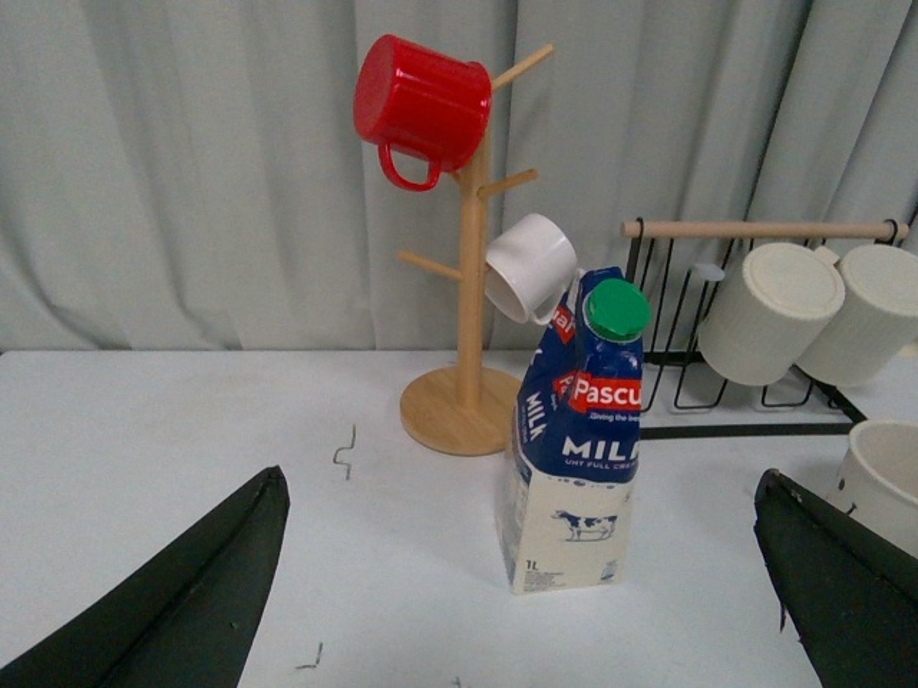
> Give the milk's location relative to the fingertip point as (x, y, z) in m; axes follow the camera with x right, y down, z forward.
(0.049, 0.035, 0.198)
> Camera-frame coordinates of the mug tree (x right, y down, z forward), in m?
(-0.002, 0.057, 0.509)
